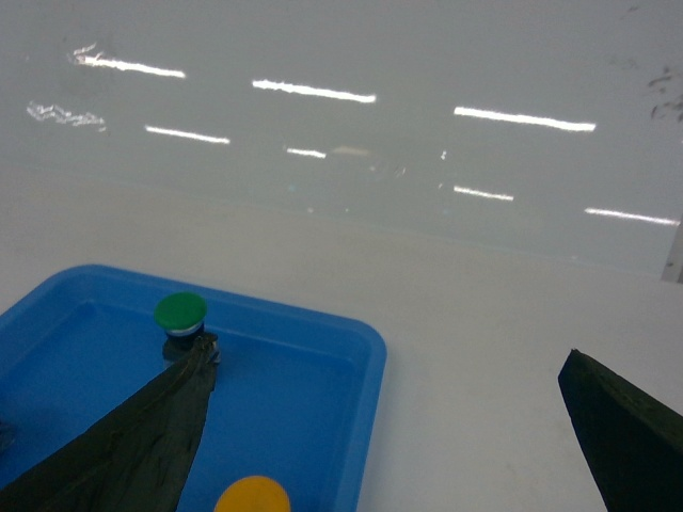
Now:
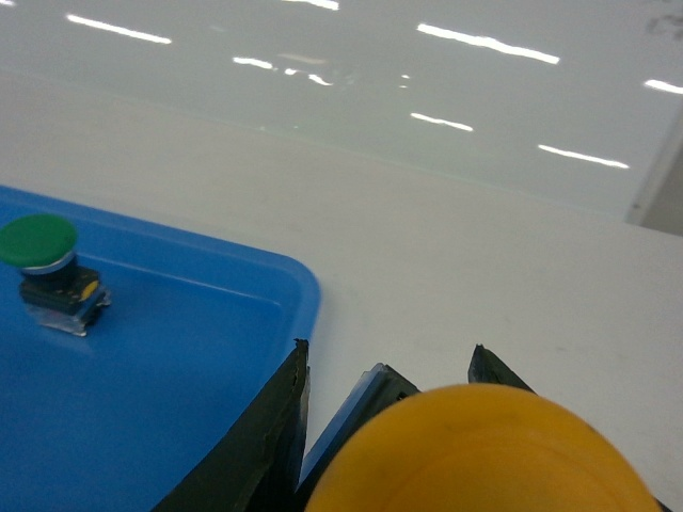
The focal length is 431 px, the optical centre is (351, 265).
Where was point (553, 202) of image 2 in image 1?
[589, 264]
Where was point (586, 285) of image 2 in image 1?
[626, 338]
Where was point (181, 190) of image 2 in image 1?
[266, 269]
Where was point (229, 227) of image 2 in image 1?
[306, 298]
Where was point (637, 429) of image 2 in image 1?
out of view
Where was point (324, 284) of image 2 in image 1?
[387, 342]
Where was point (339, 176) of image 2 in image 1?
[393, 252]
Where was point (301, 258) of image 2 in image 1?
[366, 322]
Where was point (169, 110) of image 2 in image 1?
[250, 205]
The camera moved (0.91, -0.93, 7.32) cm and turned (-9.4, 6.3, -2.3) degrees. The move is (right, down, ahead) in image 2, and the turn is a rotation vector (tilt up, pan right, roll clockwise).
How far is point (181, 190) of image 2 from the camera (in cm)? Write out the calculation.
Same point in image 1: (266, 269)
Lens distortion: small
Without the rotation = (266, 269) rotated by (9.4, -6.3, 2.3) degrees = (215, 192)
Parallax in x = 215 - 181 = 34 px
Pixels from centre = 215 - 351 = -136 px
Depth = (focal length * move right - pixels from centre * move ahead) / parallax = (431 * 0.91 - (-136) * 7.32) / 34 = (392.21 - (-995.52)) / 34 = 1387.73 / 34 = 40.8 cm
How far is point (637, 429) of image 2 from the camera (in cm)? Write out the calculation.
Same point in image 1: out of view, so can't triangulate
Estimated depth ≈ 31.9 cm
